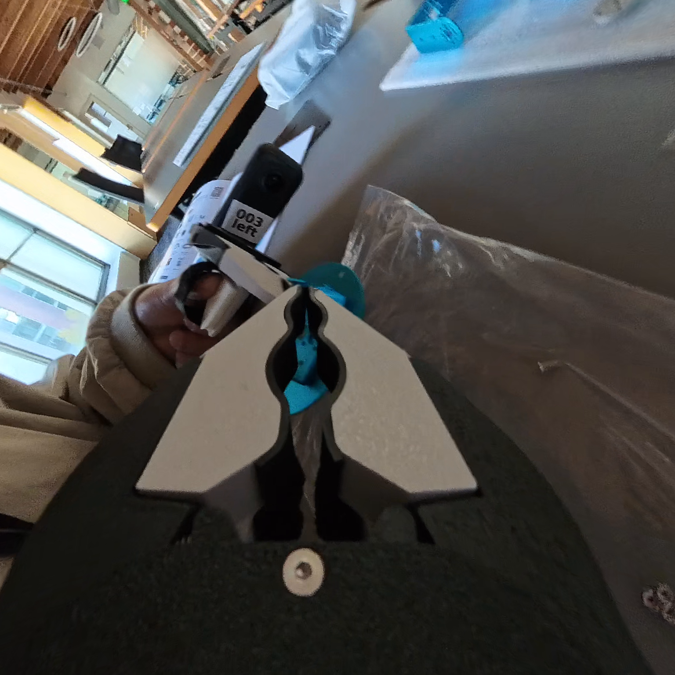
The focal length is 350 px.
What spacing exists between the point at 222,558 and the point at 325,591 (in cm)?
1.5

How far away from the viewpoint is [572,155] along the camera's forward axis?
0.188 m

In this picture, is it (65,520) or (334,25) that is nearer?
(65,520)

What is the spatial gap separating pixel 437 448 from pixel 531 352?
10.8 centimetres

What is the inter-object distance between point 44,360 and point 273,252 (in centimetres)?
292.7

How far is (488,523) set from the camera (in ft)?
0.204

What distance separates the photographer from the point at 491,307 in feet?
0.595

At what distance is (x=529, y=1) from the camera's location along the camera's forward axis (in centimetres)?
25.7

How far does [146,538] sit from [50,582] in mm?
13

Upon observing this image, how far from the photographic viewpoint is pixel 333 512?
0.188 meters

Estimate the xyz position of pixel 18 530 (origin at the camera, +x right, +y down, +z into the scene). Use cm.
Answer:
(-21.0, 12.7, 22.0)

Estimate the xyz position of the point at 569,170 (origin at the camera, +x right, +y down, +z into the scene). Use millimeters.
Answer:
(116, -84, 186)

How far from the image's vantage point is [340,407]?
0.082 metres

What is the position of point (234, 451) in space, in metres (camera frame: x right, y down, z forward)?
(-0.021, 0.023, 0.070)

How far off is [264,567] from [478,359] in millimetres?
148

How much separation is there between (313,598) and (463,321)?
0.162m

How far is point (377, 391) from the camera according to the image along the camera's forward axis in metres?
0.087

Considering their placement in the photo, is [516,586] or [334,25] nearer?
[516,586]

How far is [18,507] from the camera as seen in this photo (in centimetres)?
23.3

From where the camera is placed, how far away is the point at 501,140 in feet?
0.735
